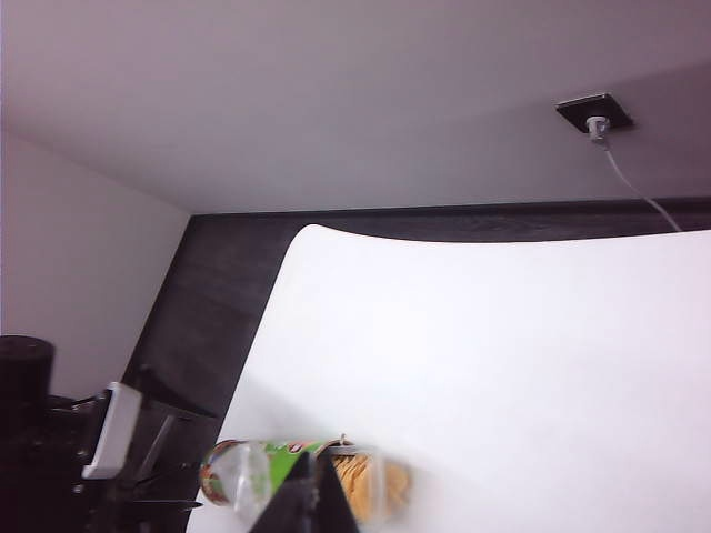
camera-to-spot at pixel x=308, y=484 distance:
0.09 m
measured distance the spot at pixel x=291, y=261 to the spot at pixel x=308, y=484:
0.64 m
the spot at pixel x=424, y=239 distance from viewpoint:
1.57 m
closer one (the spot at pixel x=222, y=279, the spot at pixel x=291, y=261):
the spot at pixel x=291, y=261
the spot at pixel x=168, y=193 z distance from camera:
2.62 m
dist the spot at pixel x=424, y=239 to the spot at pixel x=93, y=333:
2.08 m
